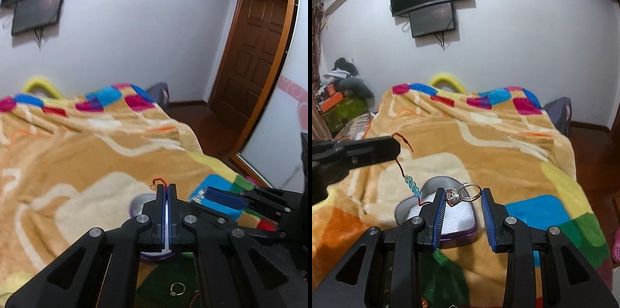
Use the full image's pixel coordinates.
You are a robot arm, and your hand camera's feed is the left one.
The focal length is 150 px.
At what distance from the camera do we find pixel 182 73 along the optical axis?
1552mm

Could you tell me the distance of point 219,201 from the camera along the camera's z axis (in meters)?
0.165

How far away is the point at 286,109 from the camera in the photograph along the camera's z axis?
70.4cm

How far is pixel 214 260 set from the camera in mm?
49

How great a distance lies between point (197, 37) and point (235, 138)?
1251 millimetres

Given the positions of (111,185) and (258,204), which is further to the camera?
(111,185)

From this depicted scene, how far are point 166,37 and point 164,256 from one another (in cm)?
159.0

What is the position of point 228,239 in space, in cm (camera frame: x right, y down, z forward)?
(3.8, 4.5, 6.3)

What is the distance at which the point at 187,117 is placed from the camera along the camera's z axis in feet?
5.630

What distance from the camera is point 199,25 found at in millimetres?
1156

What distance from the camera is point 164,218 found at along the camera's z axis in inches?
3.34

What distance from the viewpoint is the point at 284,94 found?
0.687 m

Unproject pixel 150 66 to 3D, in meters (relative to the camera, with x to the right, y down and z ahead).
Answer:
(-0.045, -0.852, 1.310)

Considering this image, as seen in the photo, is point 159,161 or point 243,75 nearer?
point 159,161

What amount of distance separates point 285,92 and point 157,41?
1168 mm

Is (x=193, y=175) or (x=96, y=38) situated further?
(x=96, y=38)

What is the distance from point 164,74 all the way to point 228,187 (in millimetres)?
1484
